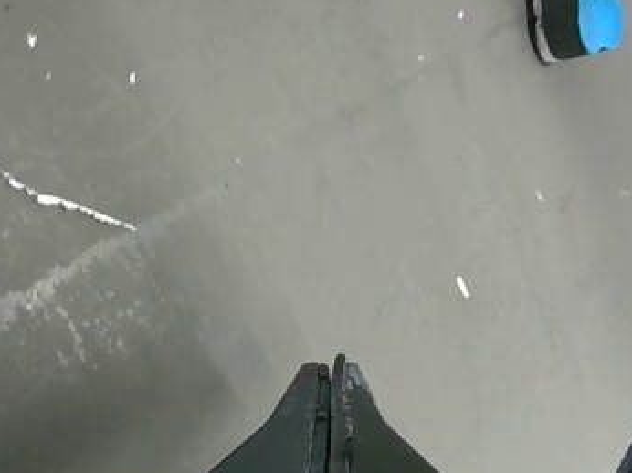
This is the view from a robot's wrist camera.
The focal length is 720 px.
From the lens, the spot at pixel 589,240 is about 287 millimetres away.
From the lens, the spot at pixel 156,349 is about 146 millimetres away.
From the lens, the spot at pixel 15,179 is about 130 millimetres away.
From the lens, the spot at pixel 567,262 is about 273 millimetres away.
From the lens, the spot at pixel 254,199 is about 169 millimetres away.
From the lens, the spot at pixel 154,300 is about 147 millimetres away.
